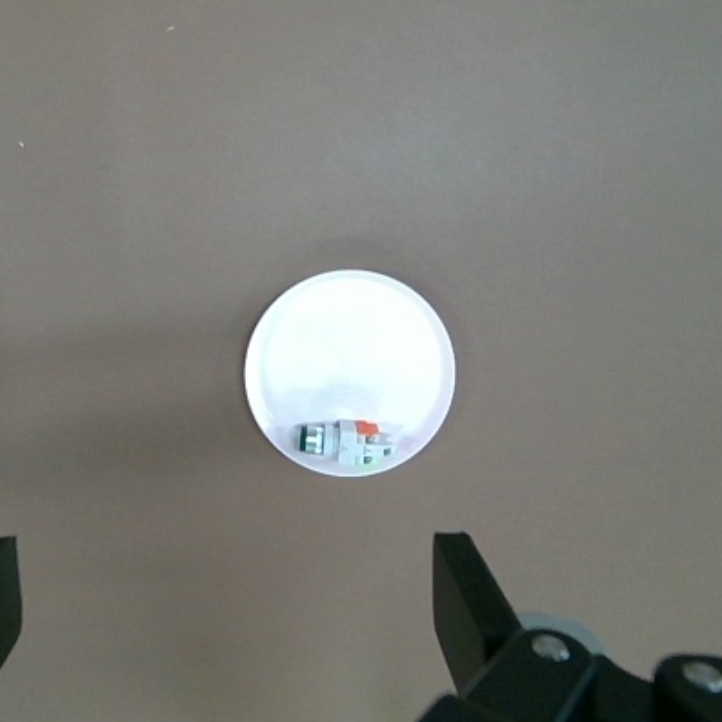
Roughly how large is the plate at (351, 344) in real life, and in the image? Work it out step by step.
Physical size ≈ 18.4 cm
Edge pixels: (246, 373), (453, 373)
Apparent size = 453 - 246 = 207 px
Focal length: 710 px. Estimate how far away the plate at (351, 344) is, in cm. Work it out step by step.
Distance from the camera = focal length * physical size / apparent size = 710 * 18.4 / 207 = 63.1 cm
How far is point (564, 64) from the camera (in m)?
0.605
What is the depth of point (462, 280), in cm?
62.5
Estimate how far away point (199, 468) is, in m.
0.650
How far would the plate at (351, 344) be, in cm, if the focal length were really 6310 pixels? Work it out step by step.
Distance from the camera = focal length * physical size / apparent size = 6310 * 18.4 / 207 = 560.9 cm
